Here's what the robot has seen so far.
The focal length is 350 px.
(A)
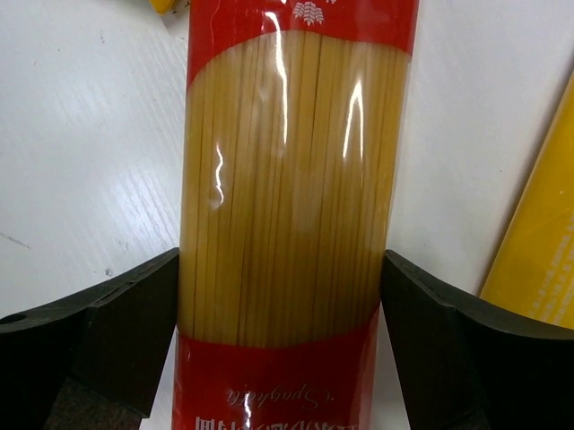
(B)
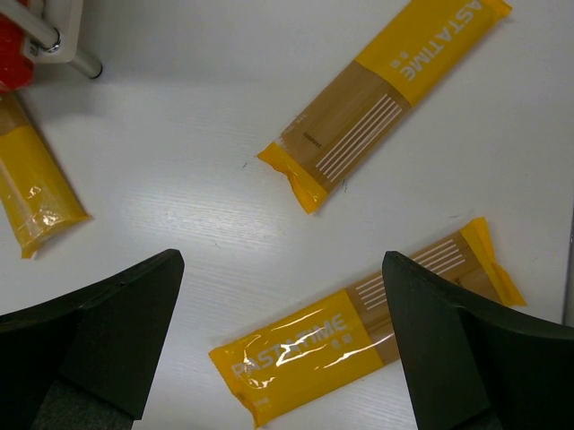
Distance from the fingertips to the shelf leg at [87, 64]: 43 cm.
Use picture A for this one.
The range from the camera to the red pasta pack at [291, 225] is 11 cm.
